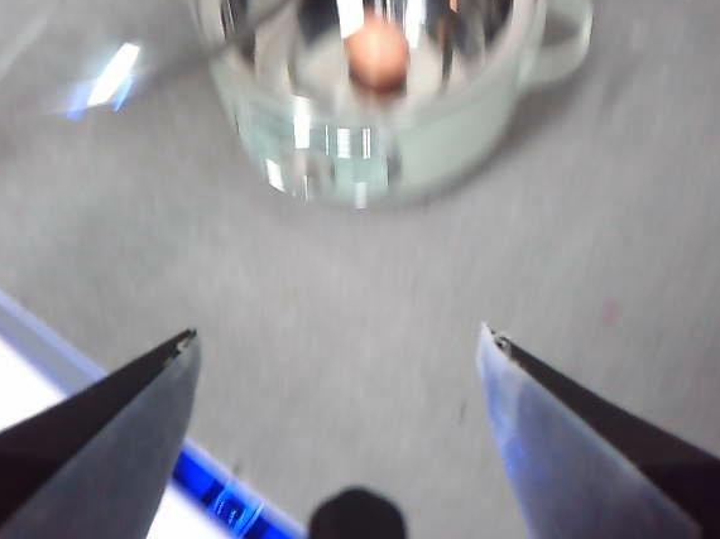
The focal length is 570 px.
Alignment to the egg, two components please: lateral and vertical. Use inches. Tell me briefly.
Approximately 0.9 in to the right and 1.6 in up.

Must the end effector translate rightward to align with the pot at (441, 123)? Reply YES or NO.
YES

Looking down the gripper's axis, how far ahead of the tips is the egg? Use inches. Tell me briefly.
14.7 in ahead.

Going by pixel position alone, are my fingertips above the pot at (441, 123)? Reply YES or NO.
NO.

